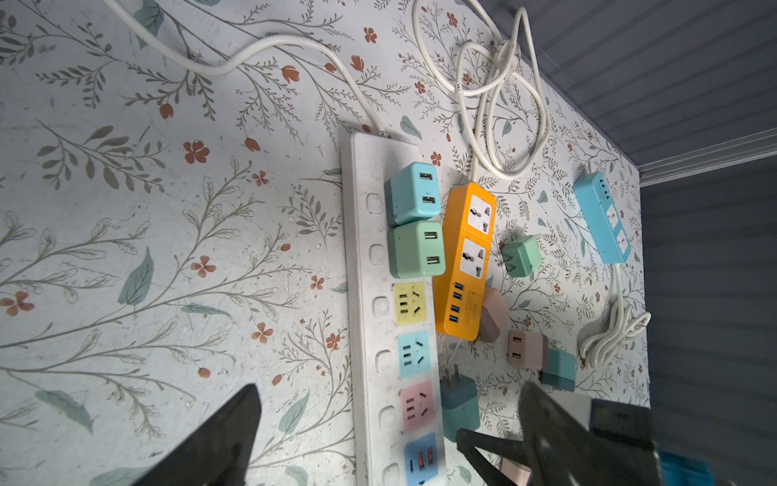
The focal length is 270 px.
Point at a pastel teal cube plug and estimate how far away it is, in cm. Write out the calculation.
Position in the image: (411, 189)
Edges: (408, 165), (415, 220)
Apparent size = sqrt((415 - 408)**2 + (220 - 165)**2) = 55 px
Real size ~ 4.1 cm
Distance from the camera = focal length * real size / apparent size = 270 * 4.1 / 55 = 20.1 cm
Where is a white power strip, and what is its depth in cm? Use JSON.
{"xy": [398, 416], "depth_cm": 22.8}
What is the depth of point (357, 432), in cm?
22.4
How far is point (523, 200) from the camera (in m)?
0.41
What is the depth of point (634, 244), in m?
0.60
